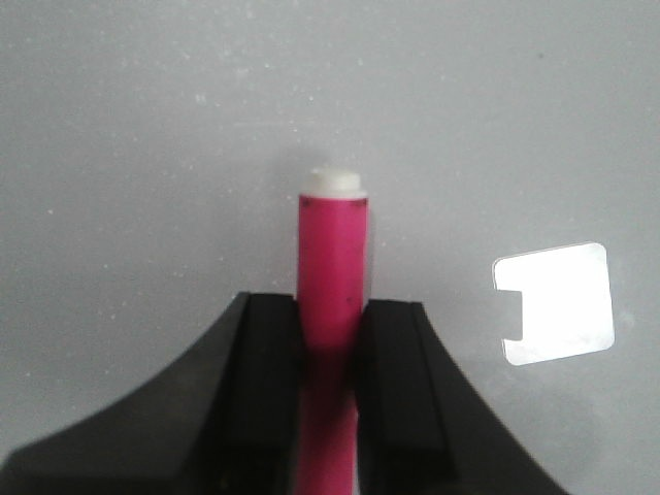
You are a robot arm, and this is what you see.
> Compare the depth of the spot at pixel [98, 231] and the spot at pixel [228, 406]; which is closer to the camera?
The spot at pixel [228, 406].
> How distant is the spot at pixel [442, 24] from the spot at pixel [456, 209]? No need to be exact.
About 2 inches.
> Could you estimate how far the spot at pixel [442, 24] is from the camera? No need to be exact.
About 5 inches.
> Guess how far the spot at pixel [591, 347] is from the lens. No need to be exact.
About 6 inches.
